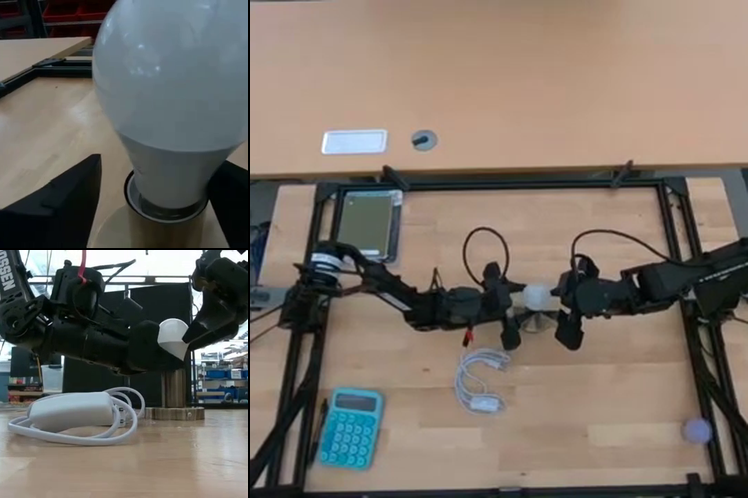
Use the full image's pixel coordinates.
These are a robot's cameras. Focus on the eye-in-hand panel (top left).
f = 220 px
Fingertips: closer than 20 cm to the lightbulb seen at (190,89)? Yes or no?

Yes.

